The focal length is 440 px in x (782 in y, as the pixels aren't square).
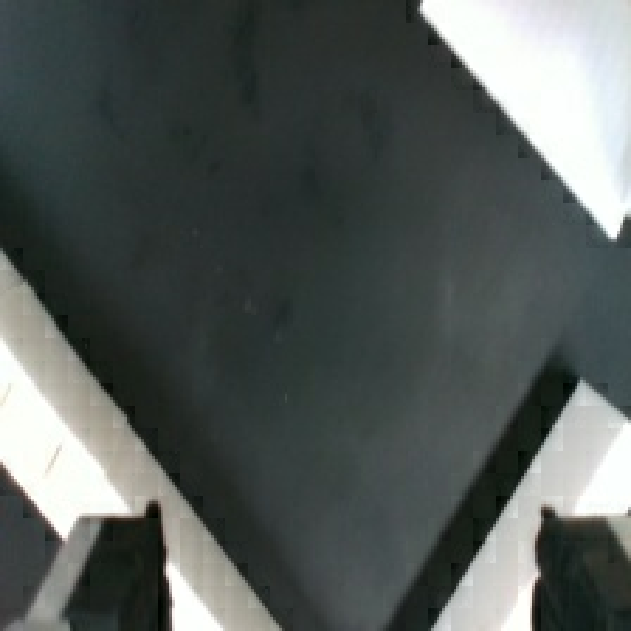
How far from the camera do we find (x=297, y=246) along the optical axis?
0.19 meters

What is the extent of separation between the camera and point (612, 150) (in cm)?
20.6

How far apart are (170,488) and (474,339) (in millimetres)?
144

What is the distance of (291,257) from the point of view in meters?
0.19

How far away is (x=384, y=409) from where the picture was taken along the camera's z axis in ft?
0.69

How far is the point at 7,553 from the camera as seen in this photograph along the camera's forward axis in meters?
0.19

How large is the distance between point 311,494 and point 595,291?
5.82 inches

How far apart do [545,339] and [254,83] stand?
15.2 centimetres

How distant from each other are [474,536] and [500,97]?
0.12 m

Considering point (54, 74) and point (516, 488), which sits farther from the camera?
point (516, 488)

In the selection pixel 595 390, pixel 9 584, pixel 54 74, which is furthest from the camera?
pixel 595 390

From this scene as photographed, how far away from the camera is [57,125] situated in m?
0.17

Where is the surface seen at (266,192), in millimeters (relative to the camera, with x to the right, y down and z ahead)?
(-23, -28, 187)

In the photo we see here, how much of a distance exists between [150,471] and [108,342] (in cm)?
3.5

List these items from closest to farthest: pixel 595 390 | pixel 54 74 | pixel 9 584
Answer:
1. pixel 54 74
2. pixel 9 584
3. pixel 595 390

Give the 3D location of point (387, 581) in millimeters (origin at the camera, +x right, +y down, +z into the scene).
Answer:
(34, 76, 223)

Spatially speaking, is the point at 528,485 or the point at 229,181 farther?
the point at 528,485

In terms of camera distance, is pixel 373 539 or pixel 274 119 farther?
pixel 373 539

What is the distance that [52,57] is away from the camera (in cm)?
16.8

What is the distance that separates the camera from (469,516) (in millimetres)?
224

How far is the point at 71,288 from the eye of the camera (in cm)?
18.2

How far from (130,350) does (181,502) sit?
0.04 metres

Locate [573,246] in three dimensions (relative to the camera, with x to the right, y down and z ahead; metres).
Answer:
(0.119, -0.017, 0.211)
